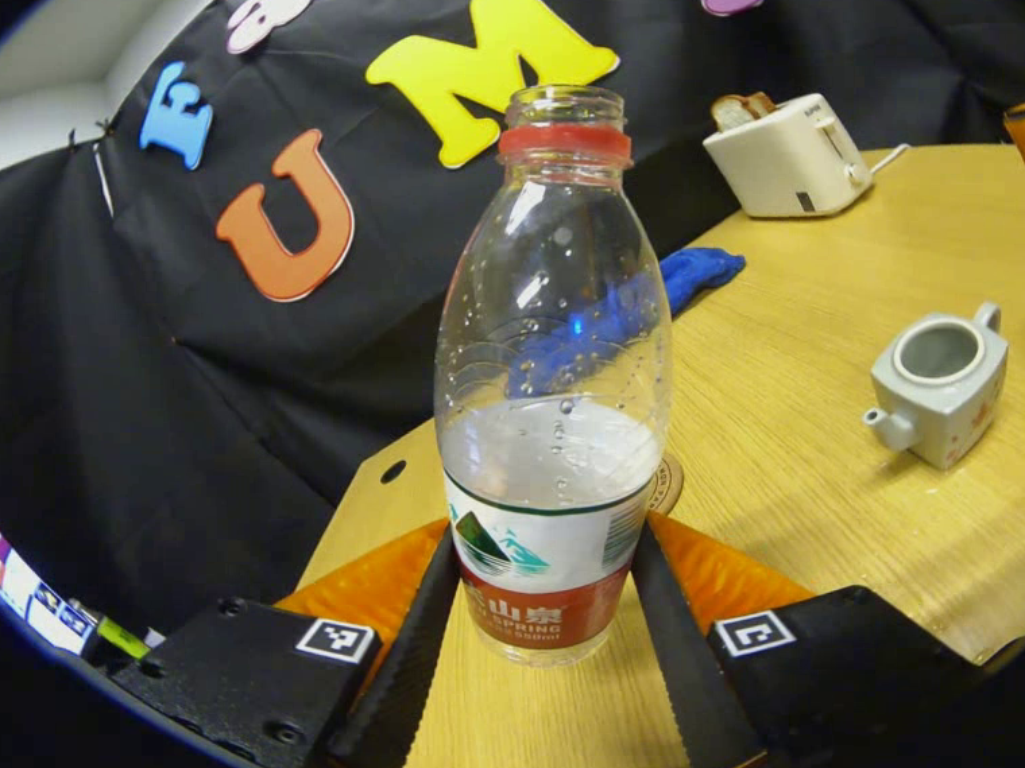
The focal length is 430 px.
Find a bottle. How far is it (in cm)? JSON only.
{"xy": [554, 333], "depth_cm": 9.1}
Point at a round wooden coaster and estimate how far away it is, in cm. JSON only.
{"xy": [668, 478], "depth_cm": 25.8}
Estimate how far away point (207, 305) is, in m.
0.613
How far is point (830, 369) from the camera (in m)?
0.249
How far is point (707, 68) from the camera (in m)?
0.499
